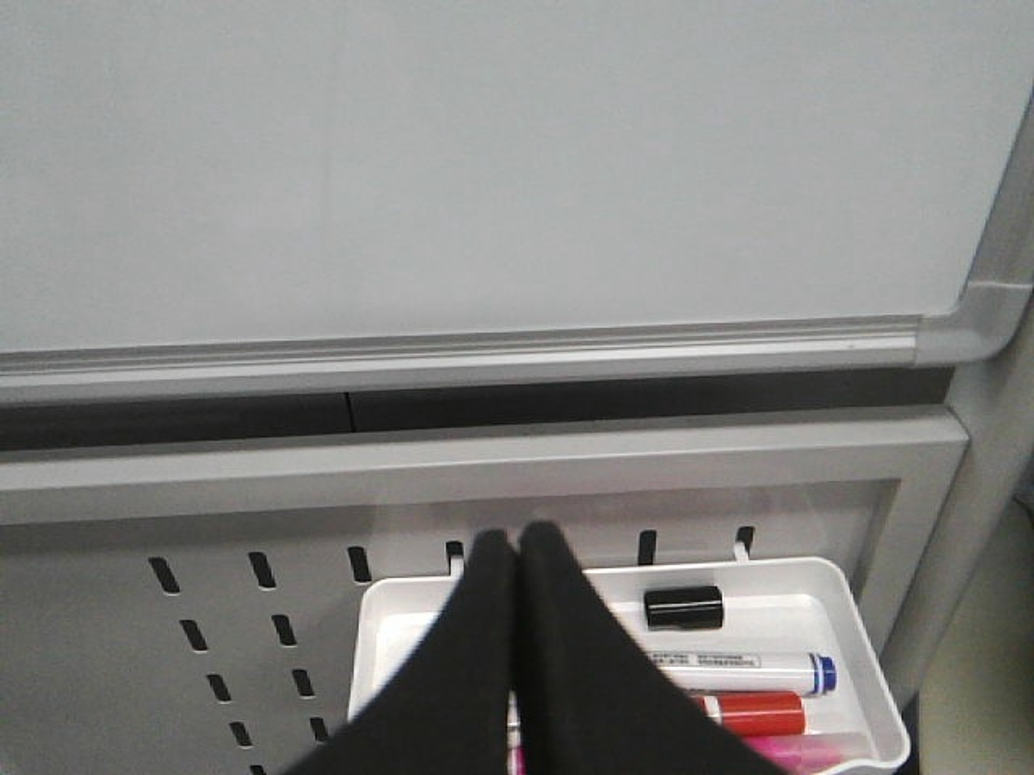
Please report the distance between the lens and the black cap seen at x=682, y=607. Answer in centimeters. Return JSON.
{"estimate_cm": 32.8}
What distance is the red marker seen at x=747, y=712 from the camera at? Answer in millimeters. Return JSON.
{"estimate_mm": 294}
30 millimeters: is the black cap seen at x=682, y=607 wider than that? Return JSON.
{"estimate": false}
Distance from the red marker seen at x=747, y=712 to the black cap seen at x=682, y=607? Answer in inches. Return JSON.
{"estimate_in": 1.9}
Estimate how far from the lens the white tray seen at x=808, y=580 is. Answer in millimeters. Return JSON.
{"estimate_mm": 334}
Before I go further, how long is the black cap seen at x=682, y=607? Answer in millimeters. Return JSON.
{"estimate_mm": 32}
